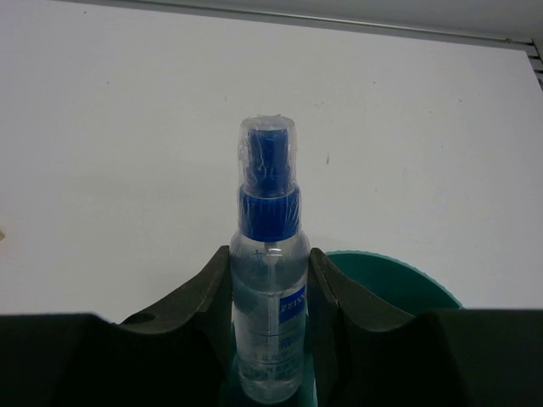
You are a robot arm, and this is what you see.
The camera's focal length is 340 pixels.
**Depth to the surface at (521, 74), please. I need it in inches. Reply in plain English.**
From the viewpoint of this photo, the surface at (521, 74) is 16.7 inches away.

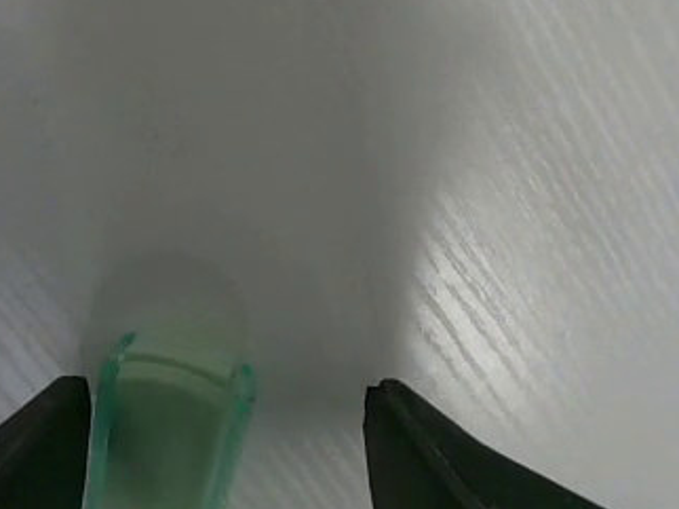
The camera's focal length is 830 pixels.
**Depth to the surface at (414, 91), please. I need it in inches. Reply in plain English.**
From the viewpoint of this photo, the surface at (414, 91) is 5.5 inches away.

